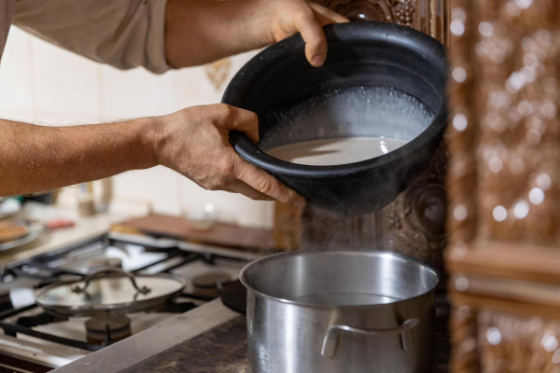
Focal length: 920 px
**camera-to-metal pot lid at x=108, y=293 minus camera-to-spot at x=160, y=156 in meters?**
0.22 meters

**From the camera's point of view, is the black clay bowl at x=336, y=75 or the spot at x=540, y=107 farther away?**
the black clay bowl at x=336, y=75

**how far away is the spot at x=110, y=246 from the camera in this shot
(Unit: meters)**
1.71 meters

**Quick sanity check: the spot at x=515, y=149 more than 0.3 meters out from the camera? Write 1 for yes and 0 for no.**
1

